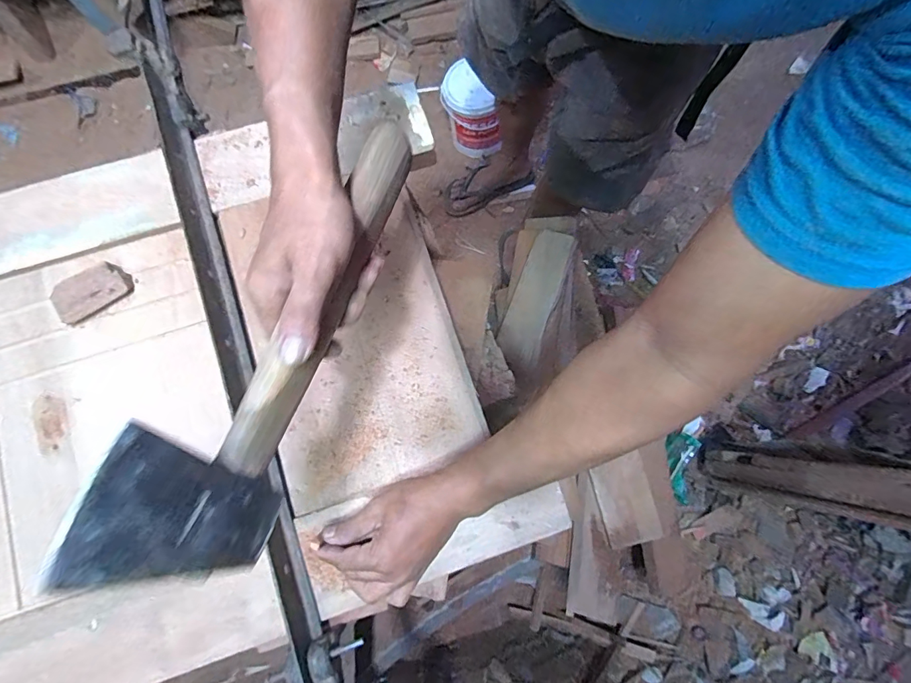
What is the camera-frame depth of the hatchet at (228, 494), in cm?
29.3
